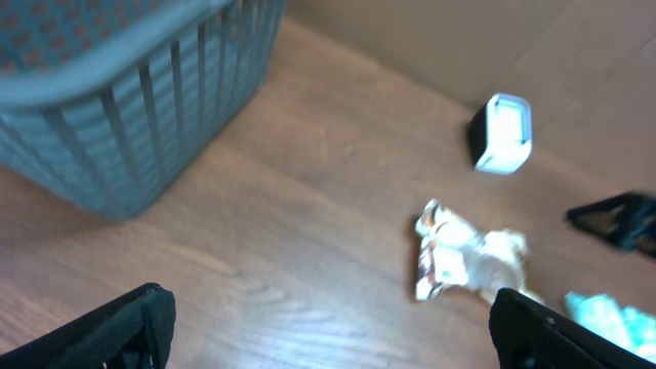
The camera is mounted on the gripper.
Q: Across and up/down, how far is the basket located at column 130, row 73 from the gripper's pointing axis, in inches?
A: 5.4 inches left; 1.6 inches up
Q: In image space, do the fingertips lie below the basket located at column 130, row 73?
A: yes
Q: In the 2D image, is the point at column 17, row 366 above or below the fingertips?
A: below
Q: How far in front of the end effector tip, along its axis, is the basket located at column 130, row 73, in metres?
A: 0.170 metres
